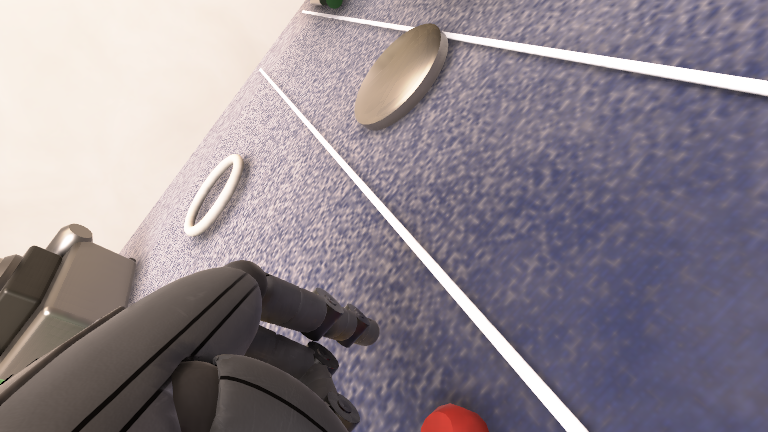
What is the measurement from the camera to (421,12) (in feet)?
1.231

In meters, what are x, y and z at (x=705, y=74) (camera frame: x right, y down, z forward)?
(0.115, -0.051, 0.156)

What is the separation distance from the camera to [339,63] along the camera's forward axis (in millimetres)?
465

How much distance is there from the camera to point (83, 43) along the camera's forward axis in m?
1.350

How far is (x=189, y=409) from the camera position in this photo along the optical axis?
69mm

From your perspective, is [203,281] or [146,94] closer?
[203,281]

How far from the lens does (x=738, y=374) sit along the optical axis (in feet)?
0.366

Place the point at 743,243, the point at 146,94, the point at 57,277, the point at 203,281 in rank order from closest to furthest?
the point at 203,281 → the point at 743,243 → the point at 57,277 → the point at 146,94

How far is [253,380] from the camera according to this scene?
0.075 metres

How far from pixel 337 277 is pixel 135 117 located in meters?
1.518

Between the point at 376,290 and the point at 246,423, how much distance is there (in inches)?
6.40

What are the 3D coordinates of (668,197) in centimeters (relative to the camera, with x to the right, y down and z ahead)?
(9.5, -0.6, 14.6)

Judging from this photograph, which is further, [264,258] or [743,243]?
[264,258]

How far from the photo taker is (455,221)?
0.215 meters

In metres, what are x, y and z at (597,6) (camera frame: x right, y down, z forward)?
(0.107, -0.105, 0.219)

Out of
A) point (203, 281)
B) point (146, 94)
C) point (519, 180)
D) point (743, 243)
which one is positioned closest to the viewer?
point (203, 281)

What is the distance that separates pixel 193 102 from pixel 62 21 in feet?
1.359

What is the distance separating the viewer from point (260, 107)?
61.8 centimetres

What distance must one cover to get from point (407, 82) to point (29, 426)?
0.281m

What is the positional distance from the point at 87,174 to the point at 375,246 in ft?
5.333

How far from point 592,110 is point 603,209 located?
52 millimetres

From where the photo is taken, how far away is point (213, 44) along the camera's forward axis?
1479mm
